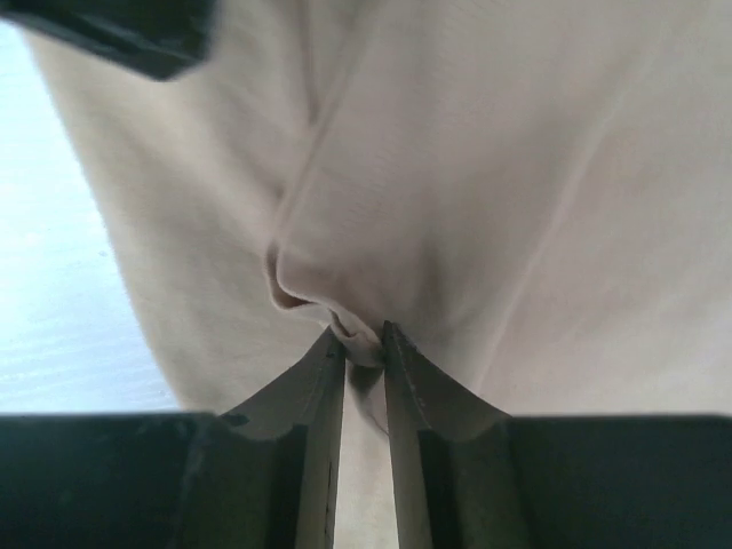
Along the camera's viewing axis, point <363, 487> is 19.9cm out.
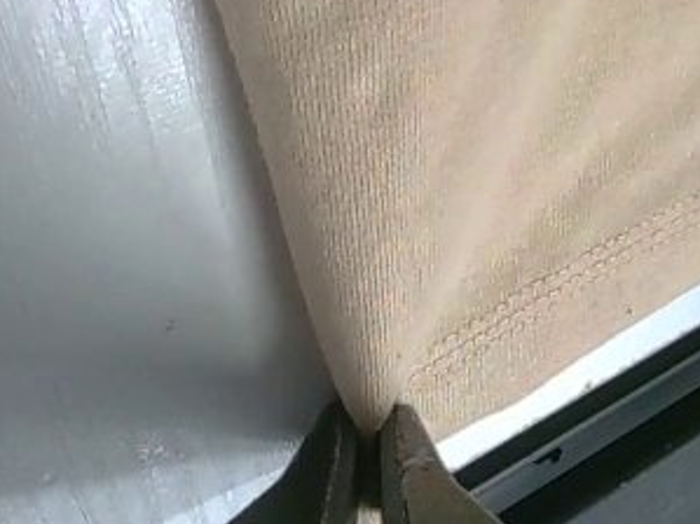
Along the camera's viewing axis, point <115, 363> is 12.0cm out.
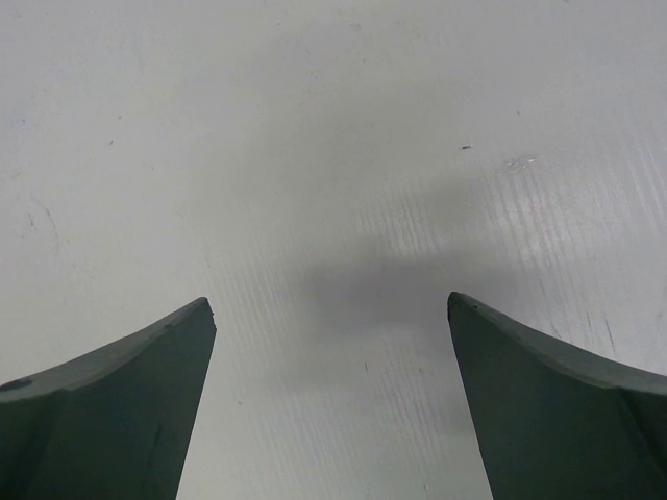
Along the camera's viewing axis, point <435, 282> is 20.0cm out.
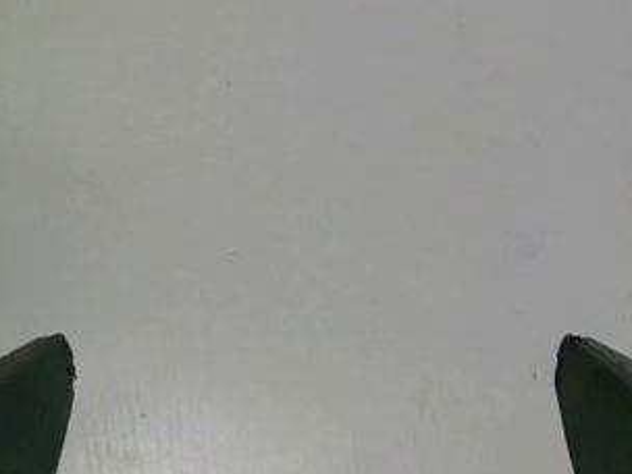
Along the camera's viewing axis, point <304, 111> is 40.8cm out.
